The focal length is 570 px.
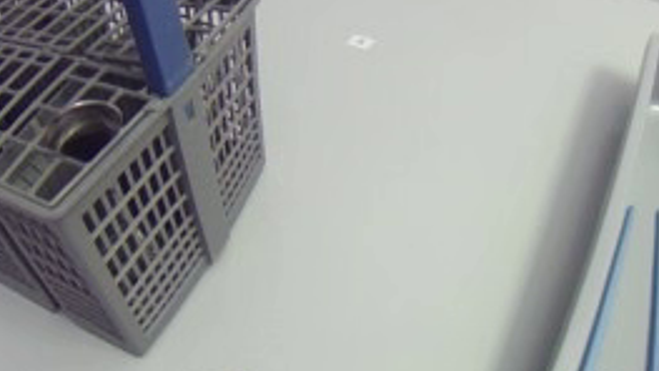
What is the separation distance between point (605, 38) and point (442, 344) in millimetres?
344

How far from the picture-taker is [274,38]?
17.54 inches

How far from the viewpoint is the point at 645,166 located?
0.351 meters

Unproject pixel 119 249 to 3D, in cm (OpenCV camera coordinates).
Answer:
(-8.8, 2.4, 22.4)

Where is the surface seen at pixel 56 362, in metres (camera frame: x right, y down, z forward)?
(-0.146, 0.087, 0.265)

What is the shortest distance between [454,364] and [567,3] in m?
0.393

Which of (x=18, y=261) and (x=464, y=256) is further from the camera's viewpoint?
(x=464, y=256)

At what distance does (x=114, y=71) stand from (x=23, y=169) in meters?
0.057

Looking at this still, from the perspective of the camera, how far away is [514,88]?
1.327ft

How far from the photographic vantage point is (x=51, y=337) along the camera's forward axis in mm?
274

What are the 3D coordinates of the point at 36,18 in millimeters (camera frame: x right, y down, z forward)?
(-154, -89, 260)

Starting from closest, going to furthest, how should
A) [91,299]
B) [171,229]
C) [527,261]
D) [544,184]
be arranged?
[91,299] → [171,229] → [527,261] → [544,184]

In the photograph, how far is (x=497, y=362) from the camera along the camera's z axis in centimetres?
26.2

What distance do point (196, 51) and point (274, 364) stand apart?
0.148m

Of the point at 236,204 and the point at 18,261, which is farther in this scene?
the point at 236,204

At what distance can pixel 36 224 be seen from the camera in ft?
0.644

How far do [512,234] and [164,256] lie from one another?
19.1 centimetres

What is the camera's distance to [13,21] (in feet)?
0.863

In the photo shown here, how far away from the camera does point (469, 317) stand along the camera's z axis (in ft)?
0.916

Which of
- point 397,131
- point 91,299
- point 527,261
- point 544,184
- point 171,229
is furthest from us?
point 397,131

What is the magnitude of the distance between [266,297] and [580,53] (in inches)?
13.10

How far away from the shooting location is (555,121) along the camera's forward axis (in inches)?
15.00

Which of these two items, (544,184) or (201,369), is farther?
(544,184)
